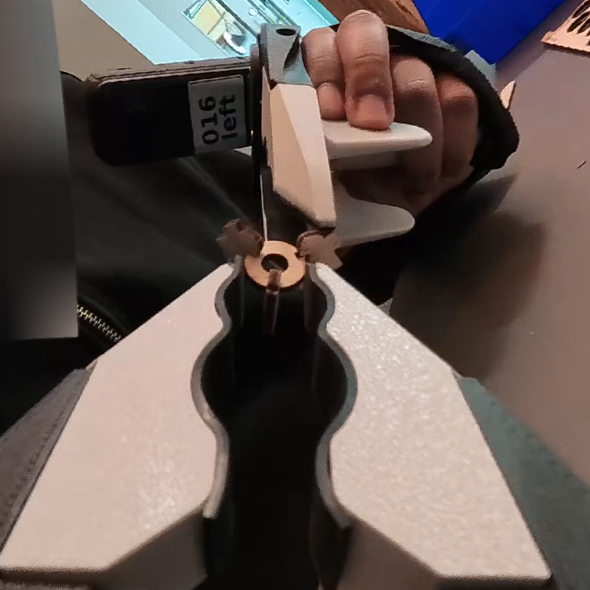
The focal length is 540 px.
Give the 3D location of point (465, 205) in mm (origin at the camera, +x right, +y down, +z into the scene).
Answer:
(107, -56, 349)

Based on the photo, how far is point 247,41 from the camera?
492.4cm

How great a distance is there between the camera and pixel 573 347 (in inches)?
7.46

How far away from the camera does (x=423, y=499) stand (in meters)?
0.072

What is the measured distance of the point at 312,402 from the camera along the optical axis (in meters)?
0.316

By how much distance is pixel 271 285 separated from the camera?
144mm

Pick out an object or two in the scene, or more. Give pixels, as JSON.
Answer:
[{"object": "round ring", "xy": [274, 264]}]

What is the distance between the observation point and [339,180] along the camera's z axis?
0.253 meters

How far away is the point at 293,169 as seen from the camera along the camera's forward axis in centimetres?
16.7

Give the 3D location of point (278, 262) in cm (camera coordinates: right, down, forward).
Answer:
(-0.5, -0.9, 15.4)

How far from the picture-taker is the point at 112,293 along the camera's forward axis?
318mm
